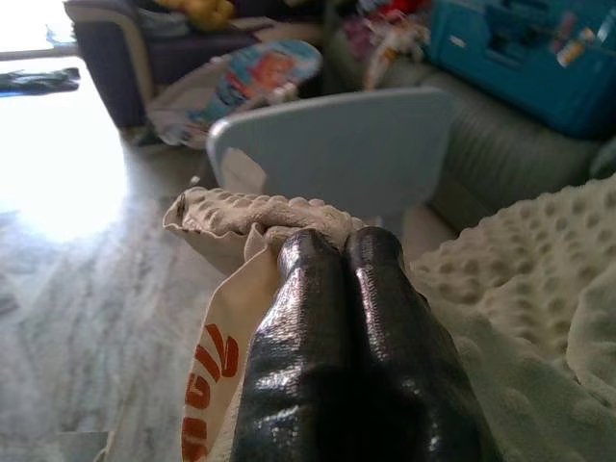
what depth is the point at (231,121) at
Answer in centimetres. Format: JSON
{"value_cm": 46.2}

Are the camera and the point at (173,254) more than 240 centimetres apart? Format: JSON
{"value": false}

Estimate how far from the lens the point at (35,315) is. Answer in centimetres. Format: JSON
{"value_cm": 98.9}

How far is the point at (231,121) away from the point at (35,315)? Answer in centimetres. Format: JSON
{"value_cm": 87.0}

I'd like to know which is nearer the camera: the point at (76,281) or the point at (275,308). Format: JSON
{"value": "point at (275,308)"}

Tell me the distance between the camera and the point at (384,64). Answer in centimetres. Format: JSON
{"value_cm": 131.8}

How much distance lies between the point at (384,64) and the point at (105,369), point to point? Answer in centimetres. Format: JSON
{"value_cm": 120.8}

Estimate how far from the lens the point at (105,369) is. Answer in centimetres. Format: JSON
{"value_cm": 90.0}

